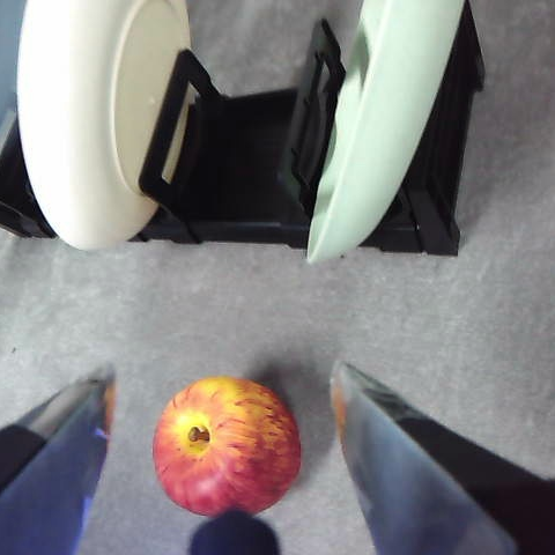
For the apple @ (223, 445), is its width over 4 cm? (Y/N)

Y

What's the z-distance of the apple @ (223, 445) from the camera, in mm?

Close to 247 mm.

